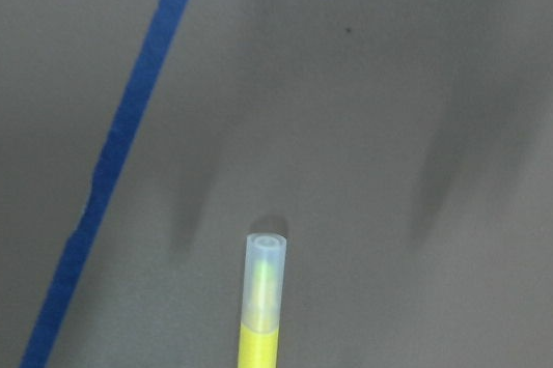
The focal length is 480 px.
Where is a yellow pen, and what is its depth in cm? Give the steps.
Position in the image: (267, 248)
Endpoints: (243, 300), (280, 303)
Span in the image = √((280 − 243)² + (303 − 300)²) = 37 px
True span ≈ 1.5 cm
Distance = focal length × true span ÷ span in the image = 480 × 1.5 ÷ 37 = 19.5 cm
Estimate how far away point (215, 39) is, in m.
0.183
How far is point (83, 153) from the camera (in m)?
0.188
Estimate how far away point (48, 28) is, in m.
0.181
